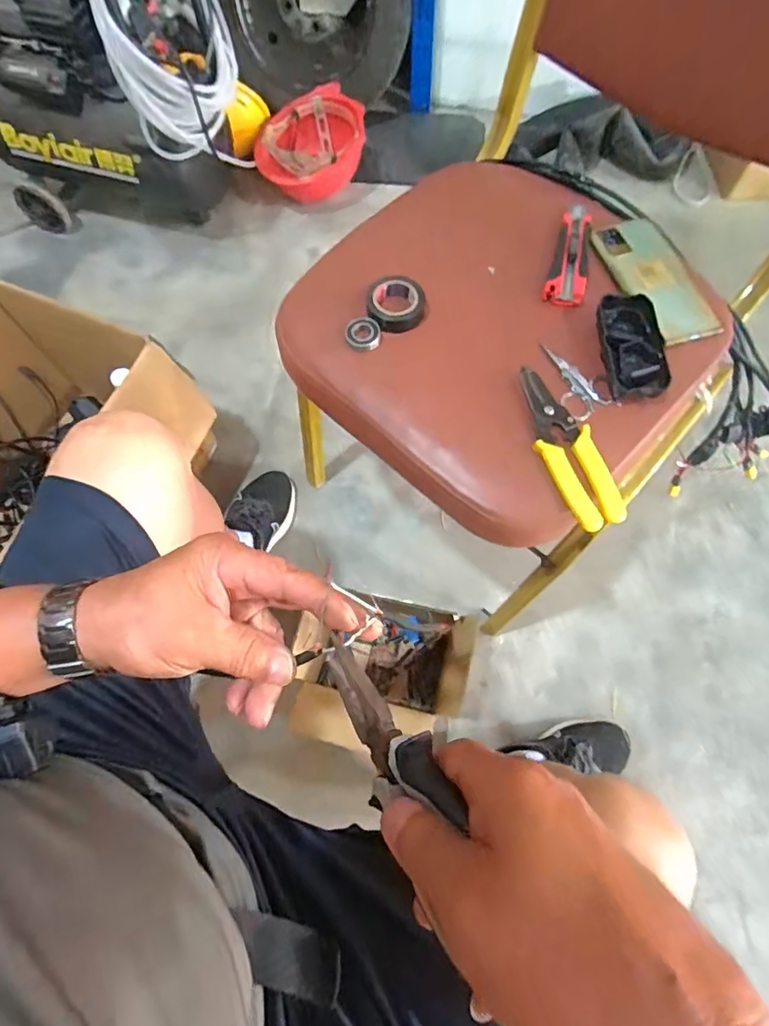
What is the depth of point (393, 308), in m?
0.516
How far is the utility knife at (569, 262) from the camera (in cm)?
55.5
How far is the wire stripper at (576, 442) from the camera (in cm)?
47.2
